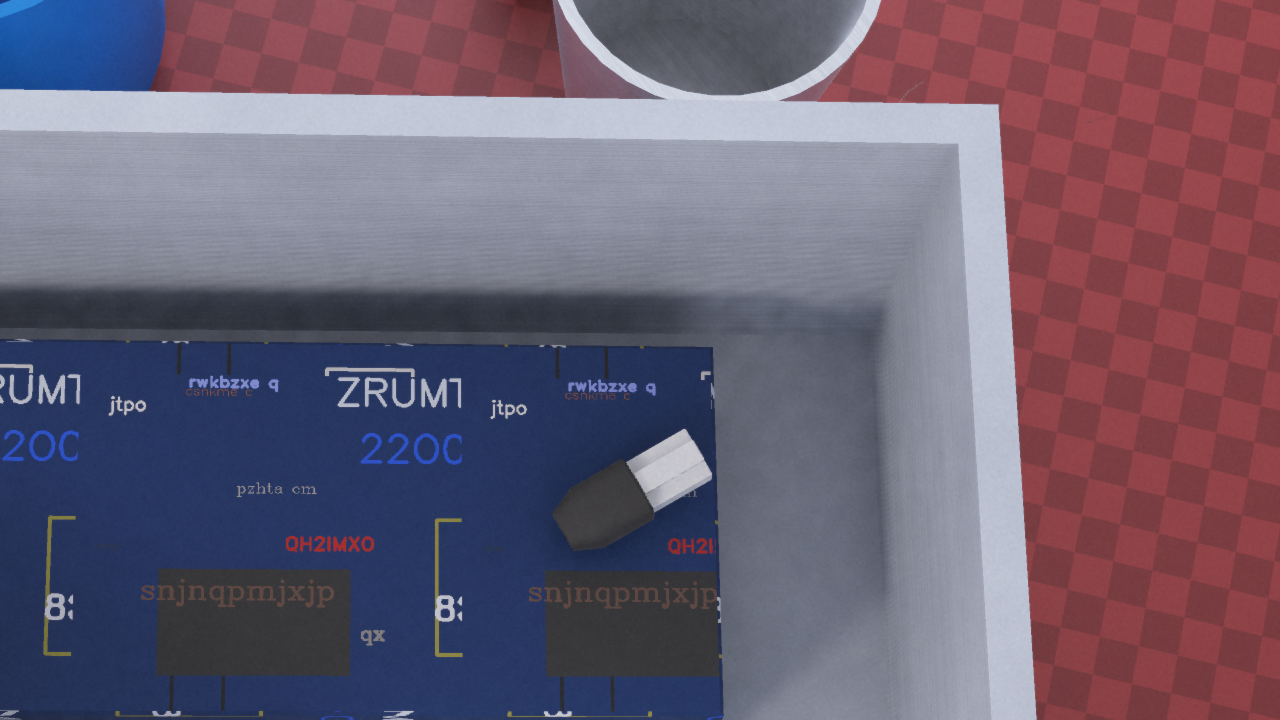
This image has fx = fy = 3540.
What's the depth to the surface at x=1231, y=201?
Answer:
~85.7 centimetres
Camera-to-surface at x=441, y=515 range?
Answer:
~76.7 centimetres
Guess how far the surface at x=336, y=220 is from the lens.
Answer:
~75.6 centimetres
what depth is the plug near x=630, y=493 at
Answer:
~75.6 centimetres
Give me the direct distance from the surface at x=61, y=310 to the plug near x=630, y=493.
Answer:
~14.4 centimetres
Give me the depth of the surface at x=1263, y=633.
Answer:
~82.1 centimetres
